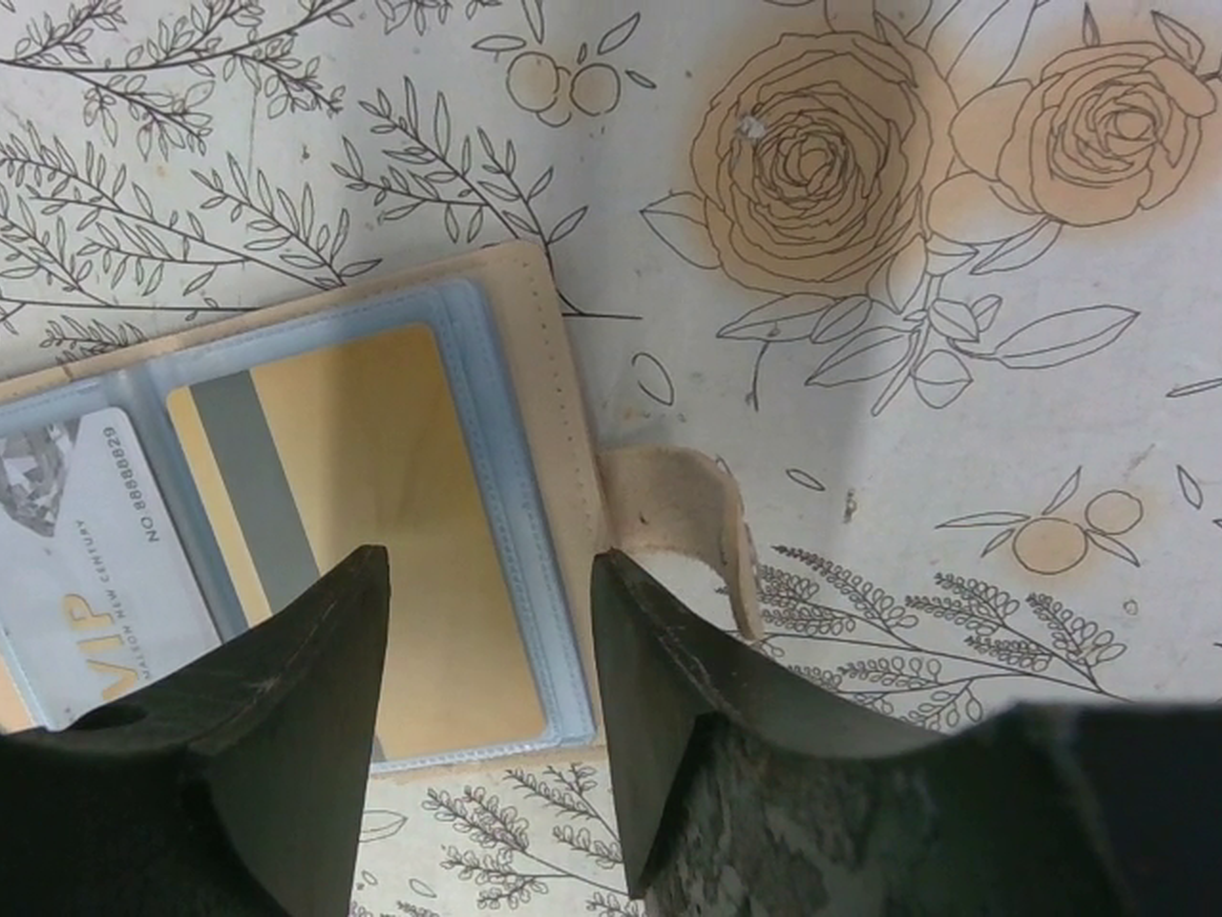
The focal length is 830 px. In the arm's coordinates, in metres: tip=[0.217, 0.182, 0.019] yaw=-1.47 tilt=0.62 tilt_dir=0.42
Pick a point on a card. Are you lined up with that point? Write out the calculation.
Card: pixel (48, 491)
Where the gripper would land if lowered vertically: (496, 555)
Error right in the picture ≈ -0.095 m
Error up in the picture ≈ 0.007 m
Picture right, in the arm's axes = (cos(yaw), sin(yaw)) = (cos(-1.47), sin(-1.47)) = (0.101, -0.995)
Picture up, in the arm's axes = (-sin(yaw), cos(yaw)) = (0.995, 0.101)
Move = error right * picture right + error up * picture up = -0.095 * (0.101, -0.995) + 0.007 * (0.995, 0.101) = (-0.003, 0.095) m
Goal = tip + move = (0.217, 0.182) + (-0.003, 0.095) = (0.214, 0.277) m
Distance to move = sqrt((-0.003)^2 + 0.095^2) = 0.095 m
Lined up (within 0.02 m)? 0.095 >= 0.02, so no
